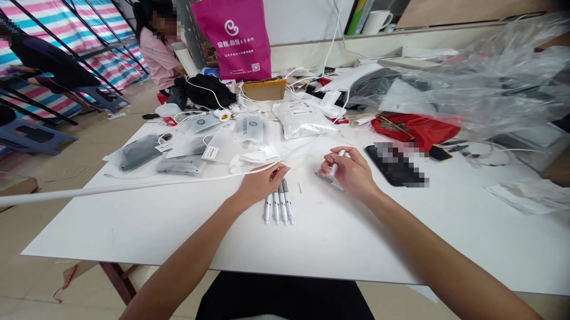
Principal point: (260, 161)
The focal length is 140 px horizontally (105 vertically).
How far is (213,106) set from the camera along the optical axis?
592 millimetres

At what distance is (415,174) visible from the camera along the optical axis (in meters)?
0.373

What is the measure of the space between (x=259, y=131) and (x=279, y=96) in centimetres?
31.5

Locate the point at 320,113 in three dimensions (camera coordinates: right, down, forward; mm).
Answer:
(202, -216, 473)

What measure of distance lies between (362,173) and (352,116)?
39.7 centimetres

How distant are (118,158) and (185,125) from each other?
0.256 metres

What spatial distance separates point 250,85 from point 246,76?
0.885ft

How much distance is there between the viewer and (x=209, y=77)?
0.610 m

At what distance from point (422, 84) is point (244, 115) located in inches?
25.53

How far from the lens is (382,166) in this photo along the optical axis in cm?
41.1

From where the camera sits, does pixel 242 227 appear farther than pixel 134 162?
No

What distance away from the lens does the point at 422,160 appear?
14.37 inches

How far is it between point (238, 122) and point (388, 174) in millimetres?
524

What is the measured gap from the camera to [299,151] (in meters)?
0.445

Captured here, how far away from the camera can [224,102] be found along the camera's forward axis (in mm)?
602

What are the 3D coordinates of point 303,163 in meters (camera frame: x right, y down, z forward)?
(0.126, 0.005, 0.412)

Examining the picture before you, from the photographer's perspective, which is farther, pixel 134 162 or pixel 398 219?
pixel 134 162

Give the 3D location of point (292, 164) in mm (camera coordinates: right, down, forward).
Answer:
(93, 10, 414)

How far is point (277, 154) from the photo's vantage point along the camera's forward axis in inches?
16.75

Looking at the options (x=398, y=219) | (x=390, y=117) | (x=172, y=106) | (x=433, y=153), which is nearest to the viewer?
(x=398, y=219)

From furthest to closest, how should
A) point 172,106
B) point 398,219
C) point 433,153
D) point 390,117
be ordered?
1. point 172,106
2. point 390,117
3. point 433,153
4. point 398,219

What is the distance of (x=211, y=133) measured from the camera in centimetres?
48.6

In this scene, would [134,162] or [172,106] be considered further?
[172,106]
